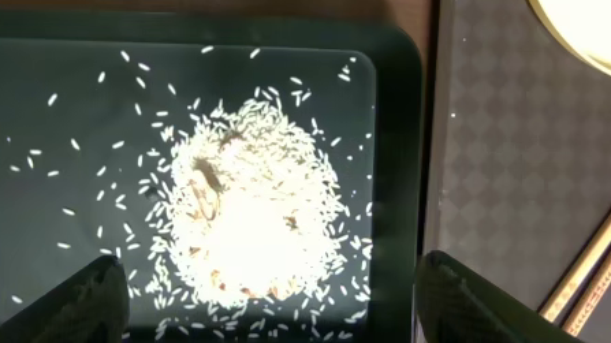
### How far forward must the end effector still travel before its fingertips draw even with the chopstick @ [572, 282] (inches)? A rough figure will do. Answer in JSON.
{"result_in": 5}

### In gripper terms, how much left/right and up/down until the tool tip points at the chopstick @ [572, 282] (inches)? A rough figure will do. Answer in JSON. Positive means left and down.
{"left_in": -7, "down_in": 5}

